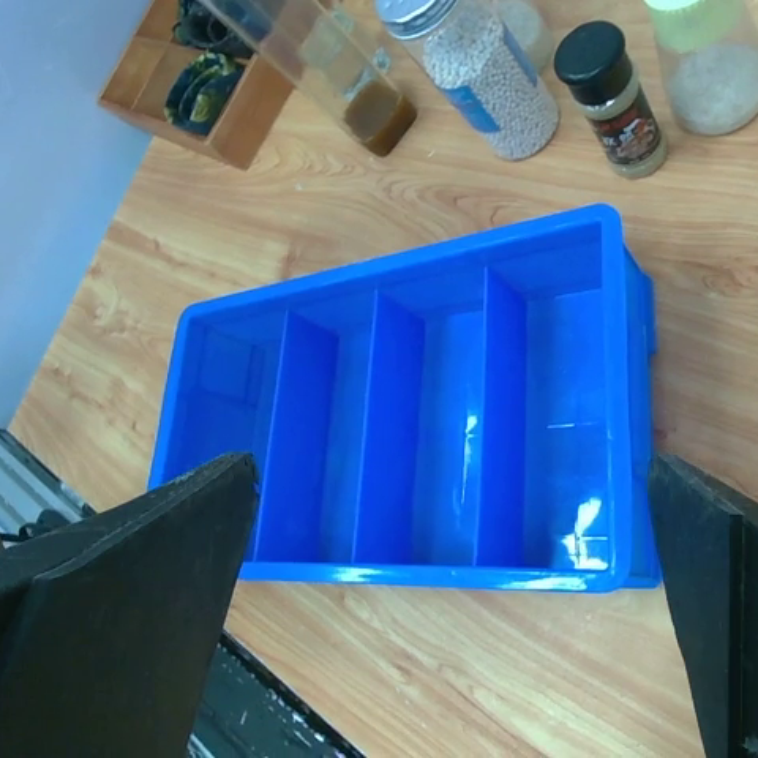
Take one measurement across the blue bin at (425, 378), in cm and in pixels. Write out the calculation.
Real size ≈ 19.5 cm
Opposite edges: (399, 255), (405, 584)
Apparent size = sqrt((405 - 399)^2 + (584 - 255)^2) = 329 px
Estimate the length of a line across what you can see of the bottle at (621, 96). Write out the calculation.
Real size ≈ 3.5 cm
Opposite edges: (585, 112), (642, 88)
Apparent size = sqrt((642 - 585)^2 + (112 - 88)^2) = 62 px
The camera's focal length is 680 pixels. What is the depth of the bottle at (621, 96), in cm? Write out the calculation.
Depth = focal length * real size / apparent size = 680 * 3.5 / 62 = 38.4 cm
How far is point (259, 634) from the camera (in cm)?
50.0
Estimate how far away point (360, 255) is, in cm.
56.3
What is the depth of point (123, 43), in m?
0.788
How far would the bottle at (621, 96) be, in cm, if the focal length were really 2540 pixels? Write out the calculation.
Depth = focal length * real size / apparent size = 2540 * 3.5 / 62 = 143.4 cm
